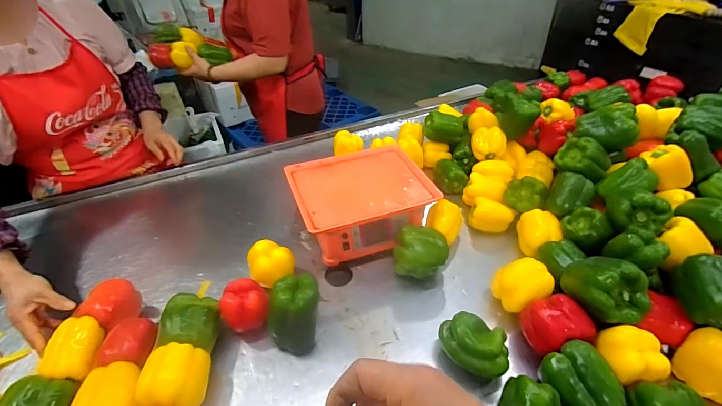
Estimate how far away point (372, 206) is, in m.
0.762
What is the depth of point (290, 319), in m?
0.555
